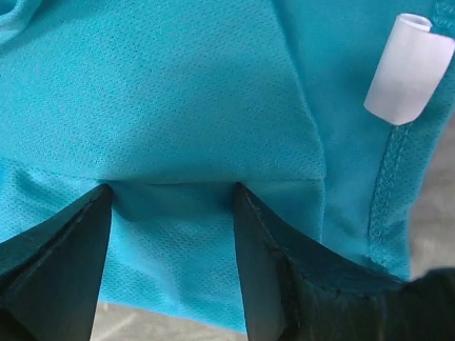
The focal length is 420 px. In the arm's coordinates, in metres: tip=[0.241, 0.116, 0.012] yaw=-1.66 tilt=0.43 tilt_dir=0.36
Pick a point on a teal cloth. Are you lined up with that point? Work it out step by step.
Teal cloth: pixel (169, 47)
Spot straight below the gripper: (171, 195)
Error right in the picture ≈ 0.001 m
Error up in the picture ≈ 0.054 m
Picture right, in the arm's axes = (cos(yaw), sin(yaw)) = (cos(-1.66), sin(-1.66)) = (-0.089, -0.996)
Picture up, in the arm's axes = (-sin(yaw), cos(yaw)) = (0.996, -0.089)
Move = error right · picture right + error up · picture up = 0.001 · (-0.089, -0.996) + 0.054 · (0.996, -0.089) = (0.054, -0.006) m
Goal = tip + move = (0.241, 0.116) + (0.054, -0.006) = (0.295, 0.110) m
Length of the move = √(0.054² + (-0.006)²) = 0.054 m
Lined up (within 0.02 m)? 0.054 ≥ 0.02, so no
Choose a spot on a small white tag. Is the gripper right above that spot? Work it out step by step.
Small white tag: pixel (416, 57)
Spot straight below the gripper: (171, 195)
Error right in the picture ≈ 0.069 m
Error up in the picture ≈ 0.055 m
Picture right, in the arm's axes = (cos(yaw), sin(yaw)) = (cos(-1.66), sin(-1.66)) = (-0.089, -0.996)
Picture up, in the arm's axes = (-sin(yaw), cos(yaw)) = (0.996, -0.089)
Move = error right · picture right + error up · picture up = 0.069 · (-0.089, -0.996) + 0.055 · (0.996, -0.089) = (0.049, -0.074) m
Goal = tip + move = (0.241, 0.116) + (0.049, -0.074) = (0.290, 0.042) m
Length of the move = √(0.049² + (-0.074)²) = 0.089 m
Lined up (within 0.02 m)? 0.089 ≥ 0.02, so no
